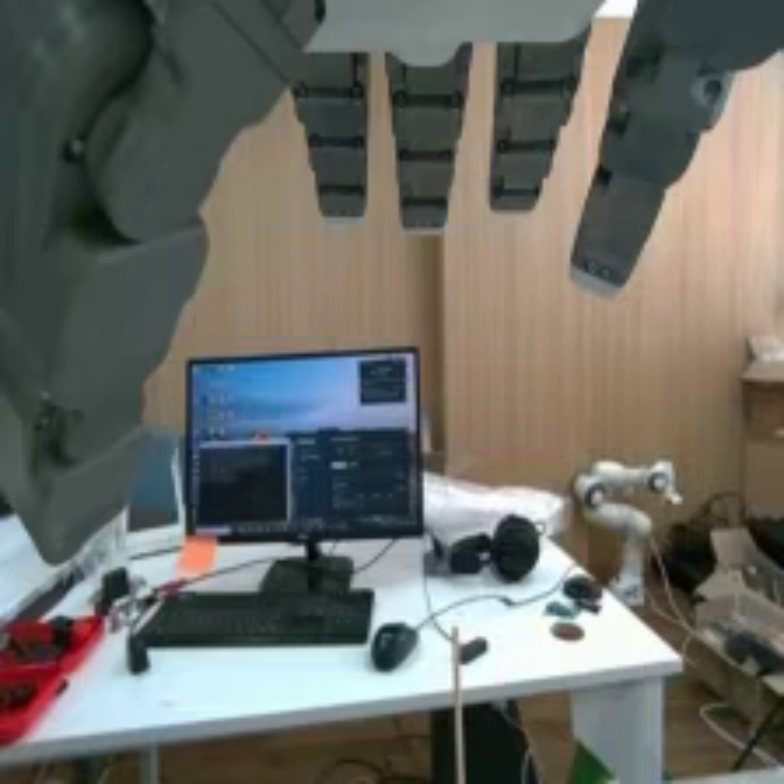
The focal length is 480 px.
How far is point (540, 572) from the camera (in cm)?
109.7
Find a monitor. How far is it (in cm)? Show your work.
Position in the image: (309, 449)
Endpoints: (185, 459), (416, 452)
Size in pixels = √((416 - 185)² + (459 - 452)²) = 231 px
Actual size ≈ 53.5 cm
Depth = focal length · actual size / size in pixels = 480 · 53.5 / 231 = 111.2 cm
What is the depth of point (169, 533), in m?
1.37
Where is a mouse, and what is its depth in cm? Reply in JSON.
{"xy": [393, 642], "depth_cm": 80.7}
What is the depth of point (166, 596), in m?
1.04
